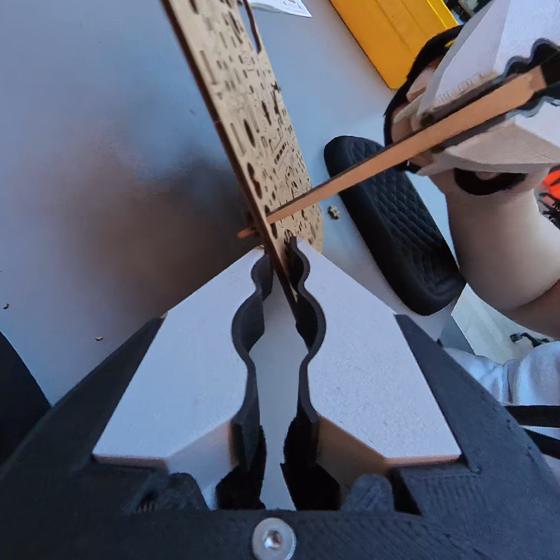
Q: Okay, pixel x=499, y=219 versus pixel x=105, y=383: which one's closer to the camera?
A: Pixel x=105, y=383.
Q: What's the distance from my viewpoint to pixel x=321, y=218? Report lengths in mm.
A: 230 mm.
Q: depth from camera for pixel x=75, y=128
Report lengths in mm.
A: 183 mm.
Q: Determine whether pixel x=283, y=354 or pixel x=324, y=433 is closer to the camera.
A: Pixel x=324, y=433.
